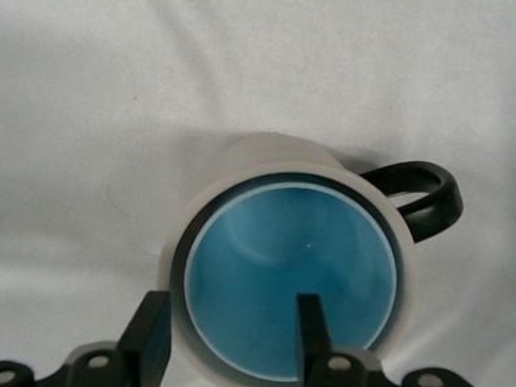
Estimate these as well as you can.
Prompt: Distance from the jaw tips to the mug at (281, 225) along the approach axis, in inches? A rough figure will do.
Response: 4 inches.

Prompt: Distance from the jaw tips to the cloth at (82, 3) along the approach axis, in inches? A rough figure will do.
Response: 4 inches.

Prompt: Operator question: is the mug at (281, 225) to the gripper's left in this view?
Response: No.

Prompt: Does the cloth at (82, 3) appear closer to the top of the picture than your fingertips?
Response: Yes.

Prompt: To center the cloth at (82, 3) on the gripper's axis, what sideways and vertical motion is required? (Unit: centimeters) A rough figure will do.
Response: Left 8 centimeters and up 12 centimeters.

